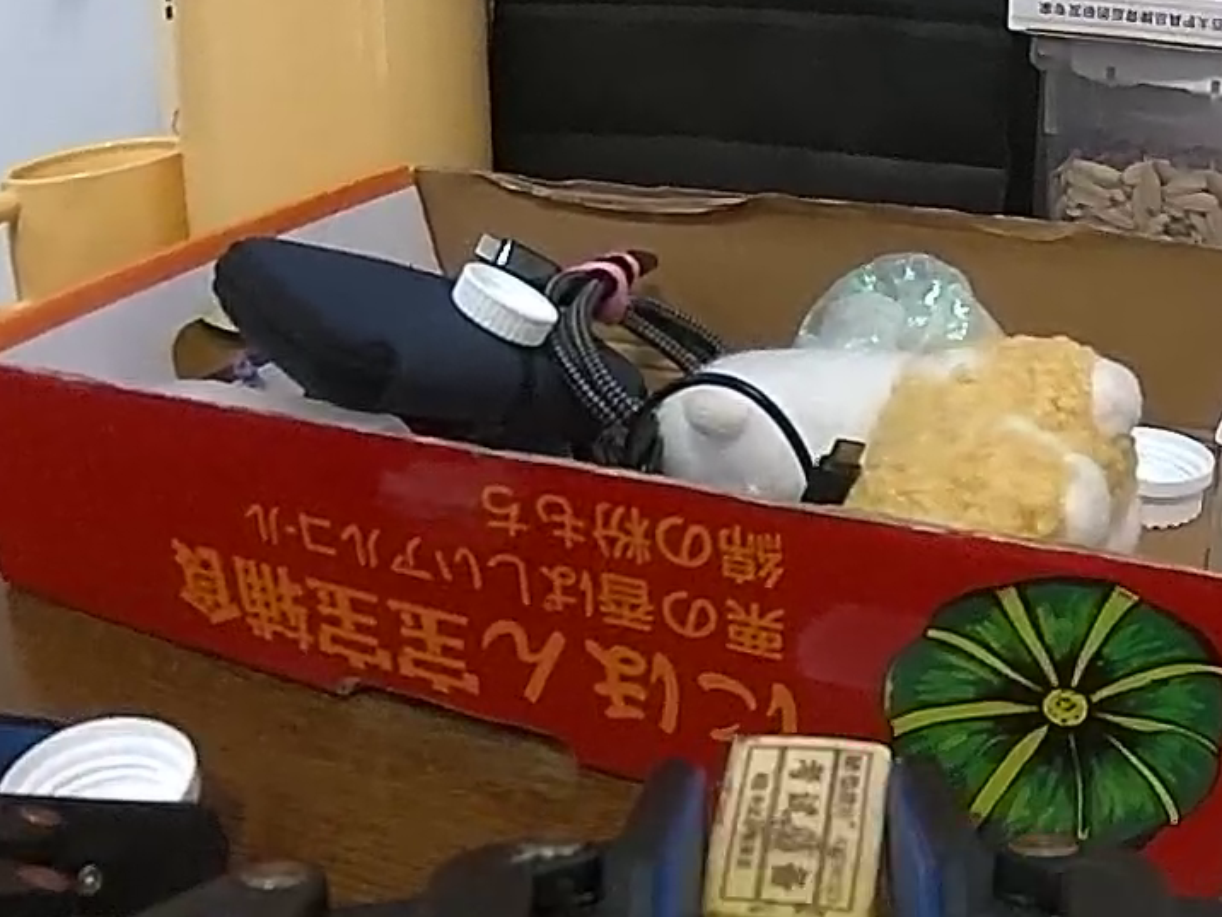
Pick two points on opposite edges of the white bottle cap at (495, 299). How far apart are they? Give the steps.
True span ≈ 3.1 cm
Edge pixels: (456, 278), (552, 331)
Span in the image = √((552 - 456)² + (331 - 278)²) = 110 px
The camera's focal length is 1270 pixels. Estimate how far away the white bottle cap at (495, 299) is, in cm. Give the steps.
Depth = focal length × true span / span in the image = 1270 × 3.1 / 110 = 35.8 cm
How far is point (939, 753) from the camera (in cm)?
21.9
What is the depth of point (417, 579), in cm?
24.5
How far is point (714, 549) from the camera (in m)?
0.216
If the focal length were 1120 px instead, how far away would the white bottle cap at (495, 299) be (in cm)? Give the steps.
Depth = focal length × true span / span in the image = 1120 × 3.1 / 110 = 31.6 cm
